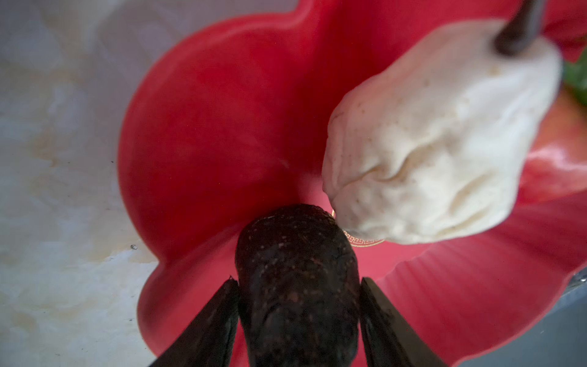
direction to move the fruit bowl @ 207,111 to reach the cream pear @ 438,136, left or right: right
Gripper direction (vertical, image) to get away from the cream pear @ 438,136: down.
